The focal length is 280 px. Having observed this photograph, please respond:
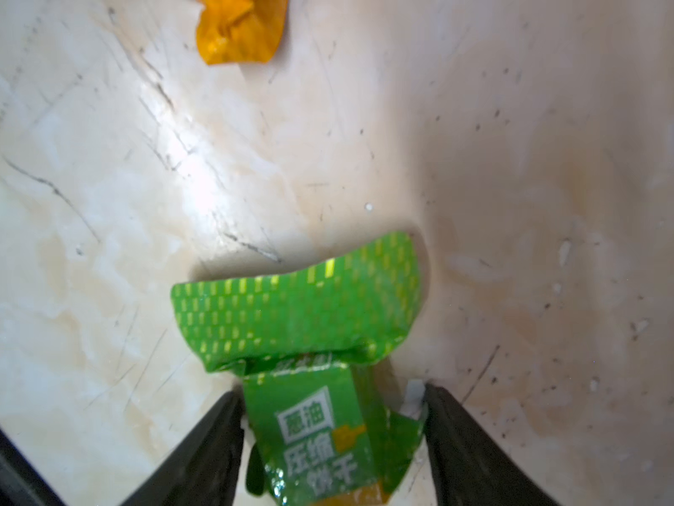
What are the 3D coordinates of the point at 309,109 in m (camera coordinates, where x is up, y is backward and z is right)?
(0.035, -0.073, -0.007)

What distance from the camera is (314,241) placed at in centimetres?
8.4

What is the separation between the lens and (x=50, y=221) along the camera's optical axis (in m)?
0.080

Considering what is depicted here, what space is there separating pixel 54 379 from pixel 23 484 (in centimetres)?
4.7

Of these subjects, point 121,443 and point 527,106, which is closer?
point 527,106

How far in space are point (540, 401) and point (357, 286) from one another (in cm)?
8.7

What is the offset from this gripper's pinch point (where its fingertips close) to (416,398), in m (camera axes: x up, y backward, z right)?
(0.000, -0.005, 0.029)

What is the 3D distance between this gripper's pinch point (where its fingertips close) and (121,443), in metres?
0.079

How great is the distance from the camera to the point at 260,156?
3.01 inches

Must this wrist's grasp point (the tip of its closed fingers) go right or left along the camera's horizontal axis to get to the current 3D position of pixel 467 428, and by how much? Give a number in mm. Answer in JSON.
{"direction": "right", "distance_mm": 35}

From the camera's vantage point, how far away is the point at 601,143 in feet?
0.257

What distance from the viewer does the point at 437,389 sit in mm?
93

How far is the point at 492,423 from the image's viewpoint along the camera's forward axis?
0.107m

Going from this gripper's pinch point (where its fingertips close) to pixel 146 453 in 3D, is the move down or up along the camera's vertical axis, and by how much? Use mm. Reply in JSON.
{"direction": "down", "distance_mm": 20}

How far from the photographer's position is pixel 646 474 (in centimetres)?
11.7

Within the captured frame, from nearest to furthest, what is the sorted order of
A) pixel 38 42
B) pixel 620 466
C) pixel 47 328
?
1. pixel 38 42
2. pixel 47 328
3. pixel 620 466

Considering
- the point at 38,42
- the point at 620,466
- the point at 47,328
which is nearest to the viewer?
the point at 38,42

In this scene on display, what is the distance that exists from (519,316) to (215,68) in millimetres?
112

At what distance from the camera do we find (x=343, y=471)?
0.082 meters

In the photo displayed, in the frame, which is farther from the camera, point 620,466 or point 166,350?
point 620,466

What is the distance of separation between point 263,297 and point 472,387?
8.0 cm

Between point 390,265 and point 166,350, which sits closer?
point 390,265

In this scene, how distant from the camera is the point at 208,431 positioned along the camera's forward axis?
7.5 centimetres

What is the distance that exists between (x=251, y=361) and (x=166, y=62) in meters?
0.077

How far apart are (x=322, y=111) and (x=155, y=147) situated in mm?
46

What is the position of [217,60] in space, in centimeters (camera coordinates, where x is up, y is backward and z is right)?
(4.0, -6.1, -2.6)

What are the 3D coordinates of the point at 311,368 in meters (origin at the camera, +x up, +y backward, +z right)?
(-0.029, -0.076, -0.007)
